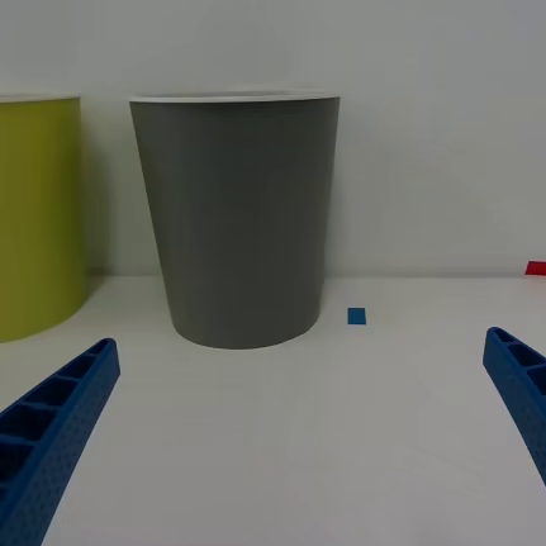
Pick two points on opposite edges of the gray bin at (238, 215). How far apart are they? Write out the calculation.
Physical span ≈ 16.2 cm
Edges: (152, 220), (327, 220)
Span in pixels = 327 - 152 = 175 px
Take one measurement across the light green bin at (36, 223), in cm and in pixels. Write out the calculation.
Physical span ≈ 22.7 cm
Edges: (44, 98), (44, 330)
Span in pixels = 330 - 98 = 232 px
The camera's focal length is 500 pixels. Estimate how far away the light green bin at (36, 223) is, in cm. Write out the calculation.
Distance = focal length · physical span / span in pixels = 500 · 22.7 / 232 = 48.9 cm
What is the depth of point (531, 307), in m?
0.534
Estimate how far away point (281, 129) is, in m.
0.395
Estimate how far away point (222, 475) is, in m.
0.313
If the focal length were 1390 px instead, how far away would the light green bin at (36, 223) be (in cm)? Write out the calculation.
Distance = focal length · physical span / span in pixels = 1390 · 22.7 / 232 = 136.0 cm
